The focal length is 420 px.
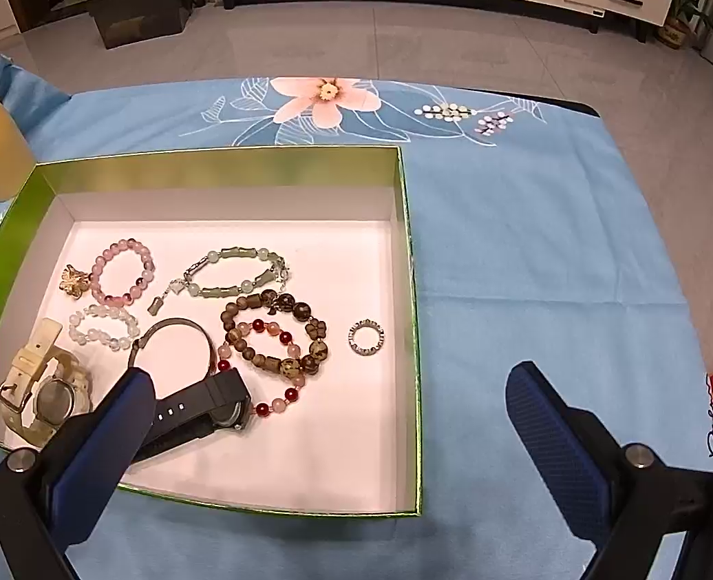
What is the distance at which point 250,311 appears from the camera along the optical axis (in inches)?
10.63

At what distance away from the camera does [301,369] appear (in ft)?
0.809

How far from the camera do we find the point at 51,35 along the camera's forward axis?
4.897 feet

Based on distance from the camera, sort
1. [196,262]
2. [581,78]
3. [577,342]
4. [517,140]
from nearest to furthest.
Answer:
[577,342]
[196,262]
[517,140]
[581,78]

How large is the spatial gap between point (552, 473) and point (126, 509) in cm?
23.2

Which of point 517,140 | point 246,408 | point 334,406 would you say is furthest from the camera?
point 517,140

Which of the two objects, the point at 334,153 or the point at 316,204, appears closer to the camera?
the point at 334,153

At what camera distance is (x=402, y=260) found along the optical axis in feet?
0.772

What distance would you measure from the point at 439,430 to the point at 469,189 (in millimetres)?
193

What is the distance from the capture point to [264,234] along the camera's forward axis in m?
0.300

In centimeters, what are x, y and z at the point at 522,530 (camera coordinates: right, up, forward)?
(9.6, -14.1, 20.4)

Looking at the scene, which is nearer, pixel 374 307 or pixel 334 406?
pixel 334 406

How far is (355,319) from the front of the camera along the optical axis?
0.885 ft

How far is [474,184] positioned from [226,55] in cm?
127.5

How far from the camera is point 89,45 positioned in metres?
1.366

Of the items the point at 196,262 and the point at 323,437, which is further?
the point at 196,262

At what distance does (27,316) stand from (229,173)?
7.49 inches

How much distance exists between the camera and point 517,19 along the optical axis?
1.454m

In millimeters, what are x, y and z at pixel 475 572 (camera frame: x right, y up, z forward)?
(68, -159, 192)

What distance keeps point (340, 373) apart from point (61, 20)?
264.7 centimetres

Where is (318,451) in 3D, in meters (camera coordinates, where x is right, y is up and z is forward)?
(-0.020, -0.092, 0.227)

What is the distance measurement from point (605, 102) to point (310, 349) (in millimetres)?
1467

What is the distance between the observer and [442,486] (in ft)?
0.719
